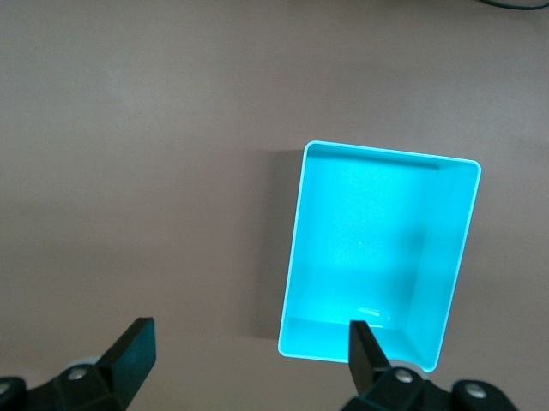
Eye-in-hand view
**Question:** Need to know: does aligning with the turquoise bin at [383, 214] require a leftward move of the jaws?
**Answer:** No

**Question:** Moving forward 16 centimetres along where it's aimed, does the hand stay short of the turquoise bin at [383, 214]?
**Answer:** Yes

